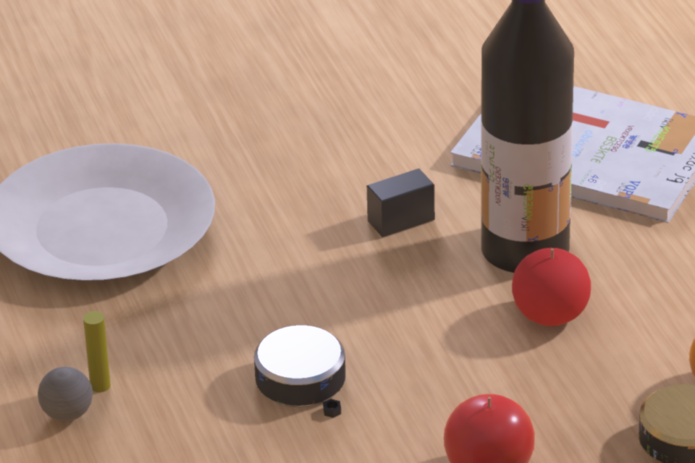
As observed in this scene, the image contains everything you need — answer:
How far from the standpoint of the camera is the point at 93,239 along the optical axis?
2960 millimetres

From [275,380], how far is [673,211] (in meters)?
0.489

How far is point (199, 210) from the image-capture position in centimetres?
297.2

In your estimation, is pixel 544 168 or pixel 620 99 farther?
pixel 620 99

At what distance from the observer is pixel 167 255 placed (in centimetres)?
291.5

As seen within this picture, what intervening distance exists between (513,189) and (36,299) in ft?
1.566

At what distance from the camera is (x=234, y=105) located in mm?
3151

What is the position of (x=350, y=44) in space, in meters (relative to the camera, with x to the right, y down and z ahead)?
(0.003, -0.205, 3.239)

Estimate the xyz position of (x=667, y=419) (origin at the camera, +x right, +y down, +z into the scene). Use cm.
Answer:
(28.9, 16.9, 267.0)

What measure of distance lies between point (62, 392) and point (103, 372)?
65 mm

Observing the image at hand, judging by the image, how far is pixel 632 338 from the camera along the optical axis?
281.9 centimetres

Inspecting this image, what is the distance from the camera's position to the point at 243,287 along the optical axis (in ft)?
9.508

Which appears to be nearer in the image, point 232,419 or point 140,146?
point 232,419

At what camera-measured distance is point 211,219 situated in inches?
116.05

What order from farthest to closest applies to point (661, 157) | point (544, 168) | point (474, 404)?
point (661, 157) > point (544, 168) > point (474, 404)

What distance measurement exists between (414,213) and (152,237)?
0.263 m

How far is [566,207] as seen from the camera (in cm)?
288.3
